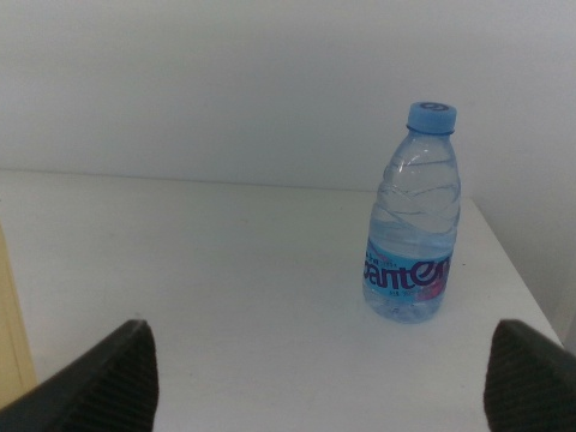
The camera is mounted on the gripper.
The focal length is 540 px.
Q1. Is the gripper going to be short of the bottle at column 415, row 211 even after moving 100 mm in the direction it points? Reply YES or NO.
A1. YES.

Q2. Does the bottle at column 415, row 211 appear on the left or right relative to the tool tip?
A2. Going by the photo, right.

